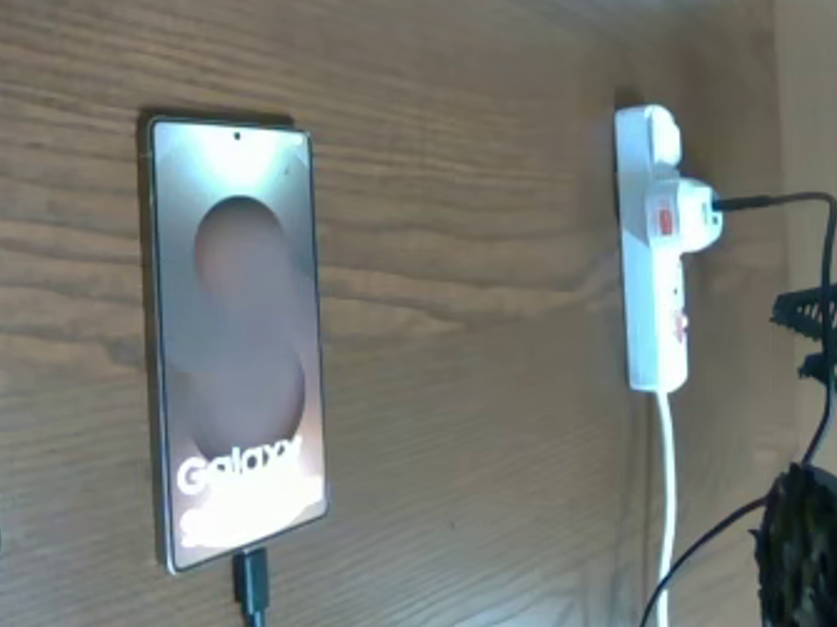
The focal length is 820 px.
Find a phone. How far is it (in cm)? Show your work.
Pixel: (233, 256)
Opposite edges: (226, 123), (243, 545)
Size in the image = √((243 − 226)² + (545 − 123)²) = 422 px
Physical size ≈ 15.9 cm
Distance from the camera = focal length × physical size / size in the image = 820 × 15.9 / 422 = 30.9 cm
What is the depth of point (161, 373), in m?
0.286
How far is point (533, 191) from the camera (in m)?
0.497
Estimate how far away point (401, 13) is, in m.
0.409
